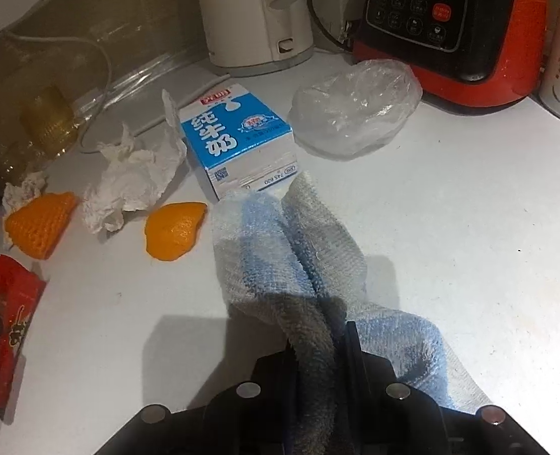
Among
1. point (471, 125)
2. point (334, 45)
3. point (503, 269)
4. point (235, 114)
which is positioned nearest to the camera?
point (503, 269)

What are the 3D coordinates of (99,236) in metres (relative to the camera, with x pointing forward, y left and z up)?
(0.233, 0.154, -0.005)

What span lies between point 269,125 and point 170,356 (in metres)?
0.159

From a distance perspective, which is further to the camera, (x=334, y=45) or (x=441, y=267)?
(x=334, y=45)

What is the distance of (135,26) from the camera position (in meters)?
0.368

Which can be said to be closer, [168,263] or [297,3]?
[168,263]

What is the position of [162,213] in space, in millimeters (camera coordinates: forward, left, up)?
(208, 82, 11)

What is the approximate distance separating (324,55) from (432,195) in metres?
0.287

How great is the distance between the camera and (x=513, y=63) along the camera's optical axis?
0.681 feet

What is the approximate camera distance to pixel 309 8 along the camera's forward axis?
0.326 metres

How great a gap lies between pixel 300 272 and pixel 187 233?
0.342ft

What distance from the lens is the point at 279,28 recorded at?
316 mm

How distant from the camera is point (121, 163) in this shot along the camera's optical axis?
0.795 feet

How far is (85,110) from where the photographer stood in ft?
1.296

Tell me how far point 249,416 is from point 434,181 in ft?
0.664

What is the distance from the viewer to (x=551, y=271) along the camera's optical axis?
14.4 centimetres

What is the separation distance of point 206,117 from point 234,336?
6.49 inches

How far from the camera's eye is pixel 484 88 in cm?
22.4

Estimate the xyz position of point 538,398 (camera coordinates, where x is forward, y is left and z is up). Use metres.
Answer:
(0.102, -0.135, -0.089)

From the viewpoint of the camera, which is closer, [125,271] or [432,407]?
[432,407]

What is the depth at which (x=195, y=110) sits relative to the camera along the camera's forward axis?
0.793ft

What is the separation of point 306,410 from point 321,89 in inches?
9.58

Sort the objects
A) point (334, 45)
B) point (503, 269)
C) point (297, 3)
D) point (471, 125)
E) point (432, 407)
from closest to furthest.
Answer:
point (432, 407) → point (503, 269) → point (471, 125) → point (297, 3) → point (334, 45)
